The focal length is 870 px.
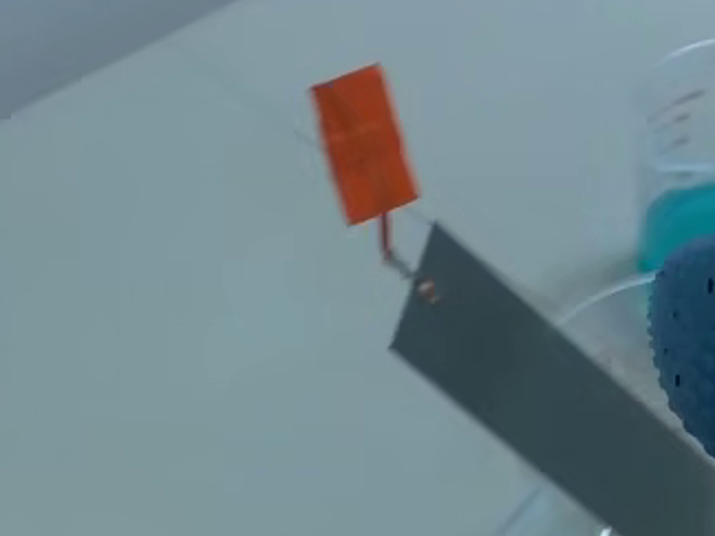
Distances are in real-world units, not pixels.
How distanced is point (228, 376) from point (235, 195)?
0.391 feet

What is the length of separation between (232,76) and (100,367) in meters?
0.23

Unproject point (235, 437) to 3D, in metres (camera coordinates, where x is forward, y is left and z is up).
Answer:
(0.327, 0.047, -0.064)

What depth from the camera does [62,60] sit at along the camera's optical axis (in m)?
0.68

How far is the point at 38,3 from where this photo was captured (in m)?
0.65

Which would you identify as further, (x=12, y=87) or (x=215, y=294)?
(x=12, y=87)

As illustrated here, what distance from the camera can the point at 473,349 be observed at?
215mm

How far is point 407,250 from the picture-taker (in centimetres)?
39.2

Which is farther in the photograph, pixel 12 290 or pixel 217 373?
pixel 12 290

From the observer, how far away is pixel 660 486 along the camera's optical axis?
245mm

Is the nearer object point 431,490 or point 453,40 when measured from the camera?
point 431,490

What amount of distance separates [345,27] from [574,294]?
26.4 centimetres

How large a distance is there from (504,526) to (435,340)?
112 mm

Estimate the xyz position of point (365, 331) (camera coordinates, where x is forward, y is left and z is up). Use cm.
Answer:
(36.0, -0.2, -2.6)

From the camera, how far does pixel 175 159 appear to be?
0.47 metres

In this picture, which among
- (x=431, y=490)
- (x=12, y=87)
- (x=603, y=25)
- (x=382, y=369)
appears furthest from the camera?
(x=12, y=87)

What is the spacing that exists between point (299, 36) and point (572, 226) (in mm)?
241

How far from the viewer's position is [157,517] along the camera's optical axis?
0.30 m

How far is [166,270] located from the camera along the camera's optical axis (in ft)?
1.31

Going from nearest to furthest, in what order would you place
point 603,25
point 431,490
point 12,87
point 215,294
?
1. point 431,490
2. point 215,294
3. point 603,25
4. point 12,87

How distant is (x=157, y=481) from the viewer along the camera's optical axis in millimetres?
314

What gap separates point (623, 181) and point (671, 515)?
0.651ft

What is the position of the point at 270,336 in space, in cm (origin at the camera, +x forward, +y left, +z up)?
(36.3, 3.7, -2.8)
